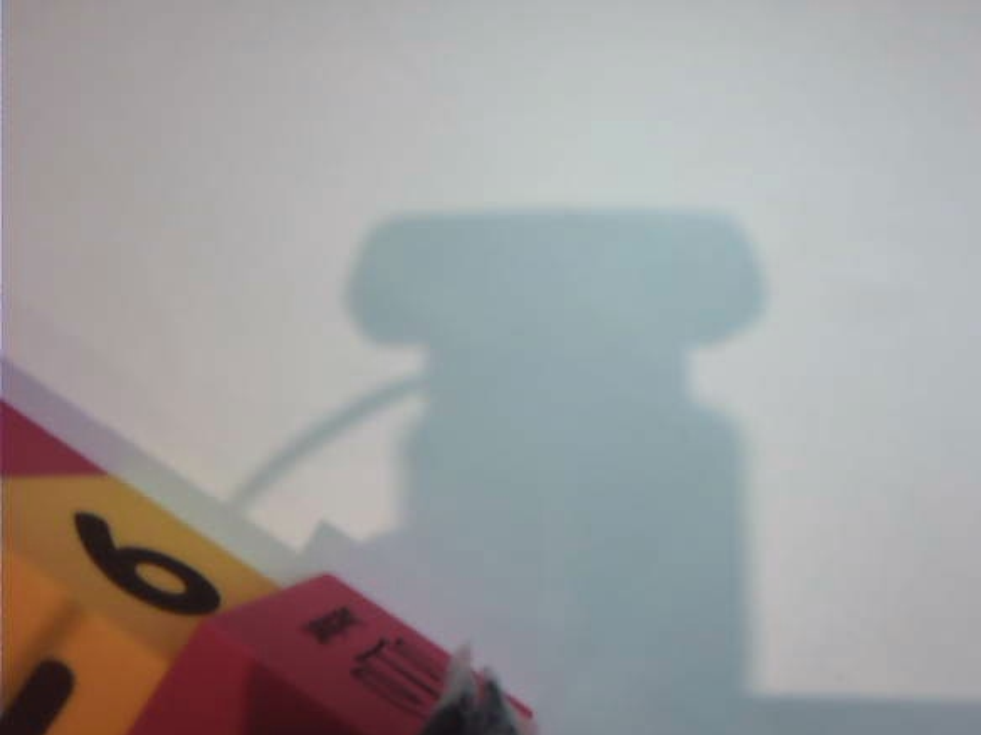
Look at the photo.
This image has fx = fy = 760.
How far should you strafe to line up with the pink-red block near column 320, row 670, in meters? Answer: left by 0.024
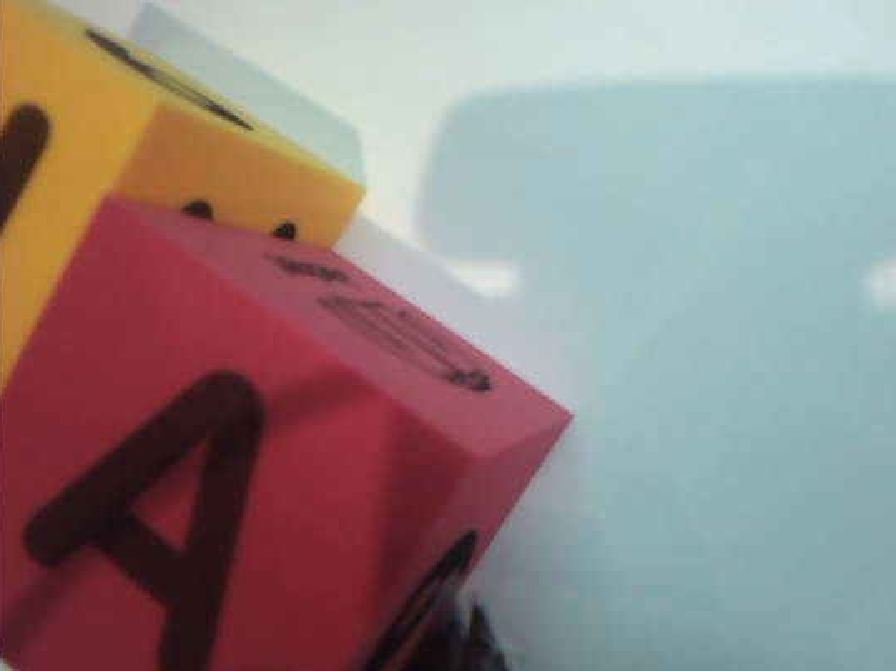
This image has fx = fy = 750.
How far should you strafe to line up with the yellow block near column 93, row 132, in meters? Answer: left by 0.039
